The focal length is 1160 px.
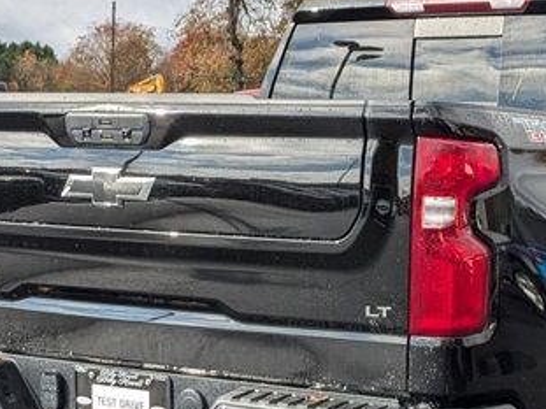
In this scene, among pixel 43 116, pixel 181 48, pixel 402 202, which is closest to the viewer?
pixel 402 202

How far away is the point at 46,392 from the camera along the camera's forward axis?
3286 millimetres

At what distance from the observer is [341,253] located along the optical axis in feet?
9.28

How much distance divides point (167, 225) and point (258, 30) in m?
46.1

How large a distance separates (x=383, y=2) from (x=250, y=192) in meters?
2.08

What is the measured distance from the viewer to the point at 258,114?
9.65 feet

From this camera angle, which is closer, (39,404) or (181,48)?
(39,404)

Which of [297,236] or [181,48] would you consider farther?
[181,48]

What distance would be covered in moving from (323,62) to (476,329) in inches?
95.8

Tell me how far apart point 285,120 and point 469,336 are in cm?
70

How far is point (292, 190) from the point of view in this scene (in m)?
2.90

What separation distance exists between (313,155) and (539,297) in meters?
0.68

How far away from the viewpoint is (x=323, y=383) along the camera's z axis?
2.86 meters

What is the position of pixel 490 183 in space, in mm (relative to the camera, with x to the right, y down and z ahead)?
(528, -52, 2781)

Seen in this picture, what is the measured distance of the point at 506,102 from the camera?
436 centimetres

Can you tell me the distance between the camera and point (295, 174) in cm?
289

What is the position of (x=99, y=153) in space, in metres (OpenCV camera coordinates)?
(-0.47, -0.14, 3.20)

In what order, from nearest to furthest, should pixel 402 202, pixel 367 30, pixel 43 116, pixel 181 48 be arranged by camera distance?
pixel 402 202 → pixel 43 116 → pixel 367 30 → pixel 181 48

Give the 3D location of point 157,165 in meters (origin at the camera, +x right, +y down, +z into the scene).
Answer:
(-0.30, -0.10, 3.08)

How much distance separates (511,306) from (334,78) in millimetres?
2294

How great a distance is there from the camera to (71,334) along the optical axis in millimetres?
3268

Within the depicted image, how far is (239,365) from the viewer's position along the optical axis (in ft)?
9.74

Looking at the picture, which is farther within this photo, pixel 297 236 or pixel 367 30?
pixel 367 30
